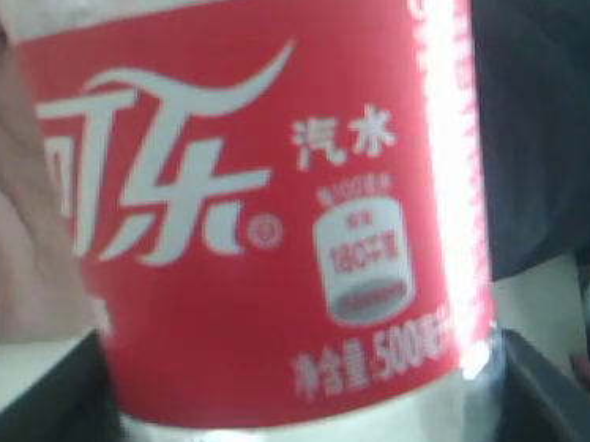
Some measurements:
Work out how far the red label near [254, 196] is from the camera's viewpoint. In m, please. Roughly 0.079m from the viewpoint.
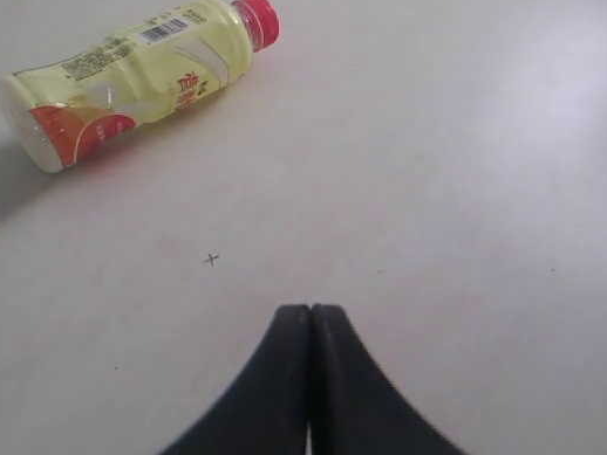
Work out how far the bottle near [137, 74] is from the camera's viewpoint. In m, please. Roughly 0.365m from the viewpoint.
